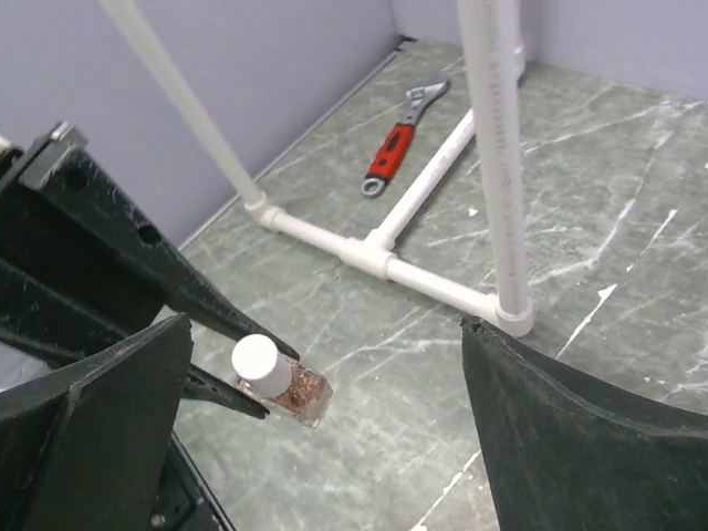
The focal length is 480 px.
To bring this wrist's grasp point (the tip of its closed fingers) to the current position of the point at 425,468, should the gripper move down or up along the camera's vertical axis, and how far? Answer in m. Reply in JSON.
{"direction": "down", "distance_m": 0.169}

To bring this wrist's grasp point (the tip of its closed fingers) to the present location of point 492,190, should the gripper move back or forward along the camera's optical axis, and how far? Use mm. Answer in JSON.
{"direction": "forward", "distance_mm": 172}

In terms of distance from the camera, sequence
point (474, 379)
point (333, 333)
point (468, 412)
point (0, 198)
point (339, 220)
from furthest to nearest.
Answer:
point (339, 220)
point (333, 333)
point (468, 412)
point (0, 198)
point (474, 379)

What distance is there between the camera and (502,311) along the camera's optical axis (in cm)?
45.1

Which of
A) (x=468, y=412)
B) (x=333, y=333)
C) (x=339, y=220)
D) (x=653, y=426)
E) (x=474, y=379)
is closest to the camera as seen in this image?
(x=653, y=426)

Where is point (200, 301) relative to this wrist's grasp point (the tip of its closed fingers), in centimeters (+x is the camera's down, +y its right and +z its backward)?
(-0.4, -5.1, -4.1)

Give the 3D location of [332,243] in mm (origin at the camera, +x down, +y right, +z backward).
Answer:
(-27, -28, -600)

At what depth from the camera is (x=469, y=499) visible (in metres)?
0.419

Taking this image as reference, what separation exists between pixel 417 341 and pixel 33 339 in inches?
15.93

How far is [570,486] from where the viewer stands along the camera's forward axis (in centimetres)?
7.8

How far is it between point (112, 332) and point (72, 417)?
10.1 centimetres

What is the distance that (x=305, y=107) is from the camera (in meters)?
0.826

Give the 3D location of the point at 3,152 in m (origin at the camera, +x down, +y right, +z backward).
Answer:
(-0.040, -0.125, -0.166)

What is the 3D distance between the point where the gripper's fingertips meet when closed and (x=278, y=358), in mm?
38

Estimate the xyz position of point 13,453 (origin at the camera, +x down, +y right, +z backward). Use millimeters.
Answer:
(28, -50, -69)

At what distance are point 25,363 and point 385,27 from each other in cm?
81.5

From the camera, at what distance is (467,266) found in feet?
1.811

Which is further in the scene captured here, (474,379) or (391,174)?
(391,174)

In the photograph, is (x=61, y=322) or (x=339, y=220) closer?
(x=61, y=322)

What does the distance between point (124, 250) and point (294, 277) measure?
44.9 cm

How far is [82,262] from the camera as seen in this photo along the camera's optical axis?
0.607 ft

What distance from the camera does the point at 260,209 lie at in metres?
0.662

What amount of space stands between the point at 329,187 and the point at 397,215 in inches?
5.94

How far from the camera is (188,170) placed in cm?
73.5

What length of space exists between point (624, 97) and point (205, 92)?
56.9 cm

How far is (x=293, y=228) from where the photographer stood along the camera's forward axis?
643mm

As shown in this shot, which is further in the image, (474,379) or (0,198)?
(0,198)
